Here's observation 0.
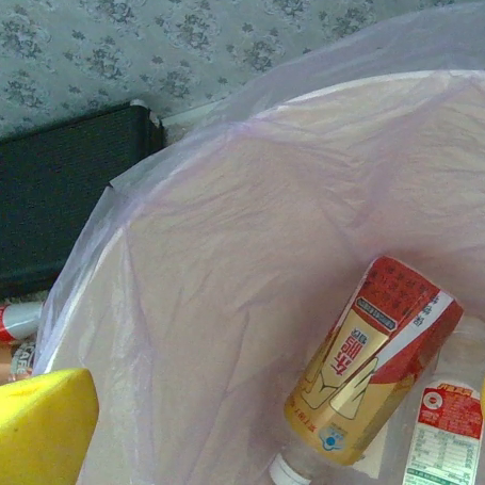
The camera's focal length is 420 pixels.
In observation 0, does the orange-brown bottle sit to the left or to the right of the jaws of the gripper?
Right.
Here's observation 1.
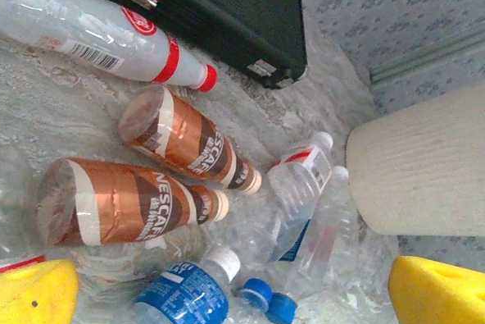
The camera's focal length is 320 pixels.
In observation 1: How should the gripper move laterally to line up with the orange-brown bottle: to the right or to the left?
Left.
